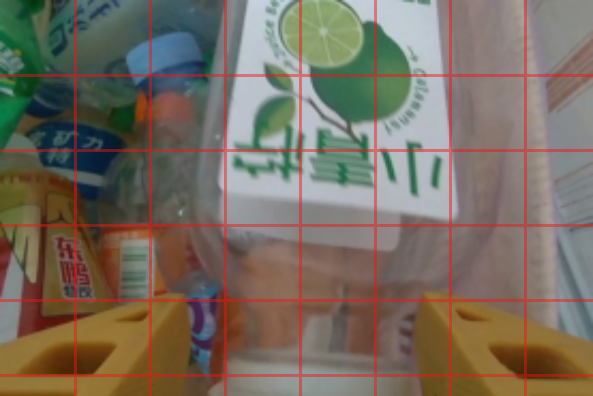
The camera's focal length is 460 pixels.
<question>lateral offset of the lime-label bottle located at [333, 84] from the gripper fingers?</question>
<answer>0.7 centimetres right</answer>
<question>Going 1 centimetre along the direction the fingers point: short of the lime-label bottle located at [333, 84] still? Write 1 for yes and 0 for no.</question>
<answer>1</answer>
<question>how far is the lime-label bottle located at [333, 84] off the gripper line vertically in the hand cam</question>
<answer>3.9 centimetres up</answer>
